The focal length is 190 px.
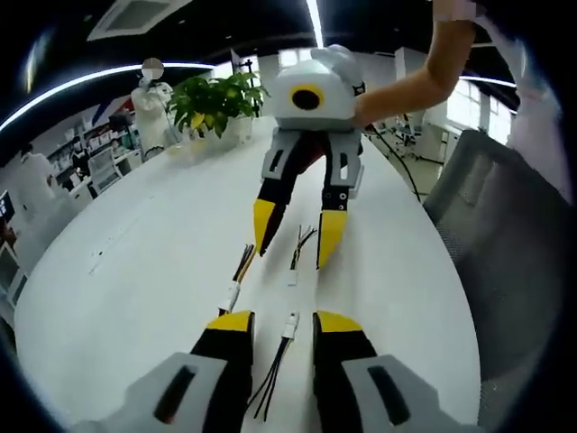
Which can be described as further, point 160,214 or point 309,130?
point 160,214

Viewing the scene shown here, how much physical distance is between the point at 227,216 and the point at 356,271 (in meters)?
0.208

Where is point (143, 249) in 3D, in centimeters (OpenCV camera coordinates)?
(-23.4, 4.3, 24.5)

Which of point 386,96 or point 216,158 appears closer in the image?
point 386,96

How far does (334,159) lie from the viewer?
6.45 inches

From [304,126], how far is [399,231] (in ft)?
0.611

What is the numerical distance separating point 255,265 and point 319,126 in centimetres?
16.3

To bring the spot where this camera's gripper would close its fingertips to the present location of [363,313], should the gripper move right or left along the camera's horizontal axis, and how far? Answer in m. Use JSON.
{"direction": "right", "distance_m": 0.073}

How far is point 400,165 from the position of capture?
2.369 meters

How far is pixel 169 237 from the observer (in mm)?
265

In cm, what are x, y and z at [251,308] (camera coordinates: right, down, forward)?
(-3.4, 8.1, 16.8)

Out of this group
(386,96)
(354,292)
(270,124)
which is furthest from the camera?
(270,124)

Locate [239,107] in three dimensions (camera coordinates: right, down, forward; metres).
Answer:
(-0.170, -0.413, 0.577)

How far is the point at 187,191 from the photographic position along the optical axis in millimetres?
396

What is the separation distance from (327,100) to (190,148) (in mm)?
588

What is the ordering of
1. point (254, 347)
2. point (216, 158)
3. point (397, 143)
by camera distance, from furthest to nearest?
1. point (397, 143)
2. point (216, 158)
3. point (254, 347)

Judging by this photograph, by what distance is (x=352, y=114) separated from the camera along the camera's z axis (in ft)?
0.471

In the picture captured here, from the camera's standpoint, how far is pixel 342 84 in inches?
4.69

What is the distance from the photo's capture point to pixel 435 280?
16.0cm

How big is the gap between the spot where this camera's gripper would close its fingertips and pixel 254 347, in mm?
61

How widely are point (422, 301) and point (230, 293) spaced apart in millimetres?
199

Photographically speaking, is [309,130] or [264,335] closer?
[264,335]

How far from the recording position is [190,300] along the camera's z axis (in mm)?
174

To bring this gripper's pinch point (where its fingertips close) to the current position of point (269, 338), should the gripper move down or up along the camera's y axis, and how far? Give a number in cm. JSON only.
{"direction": "down", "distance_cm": 4.9}

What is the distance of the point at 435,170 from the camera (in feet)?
7.430

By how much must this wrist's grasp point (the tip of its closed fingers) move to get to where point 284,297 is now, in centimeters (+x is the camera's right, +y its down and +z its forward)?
(0.0, 2.1, 5.1)

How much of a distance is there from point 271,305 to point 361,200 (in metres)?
0.223
